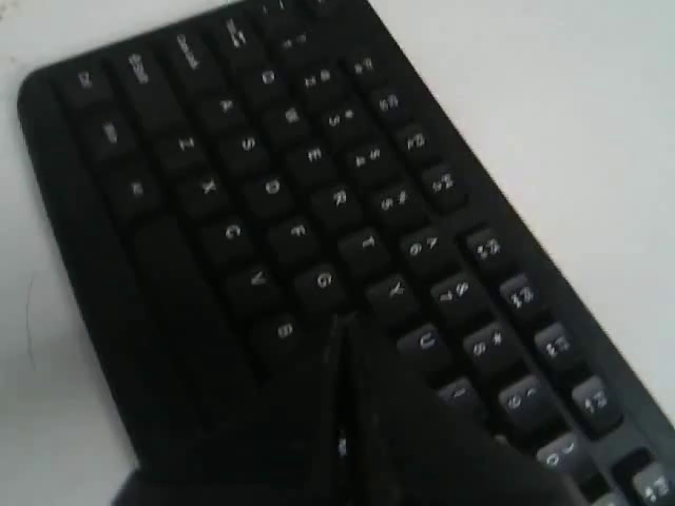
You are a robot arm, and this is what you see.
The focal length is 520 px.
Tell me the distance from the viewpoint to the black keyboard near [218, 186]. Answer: The camera is 177 millimeters from the black keyboard near [218, 186].
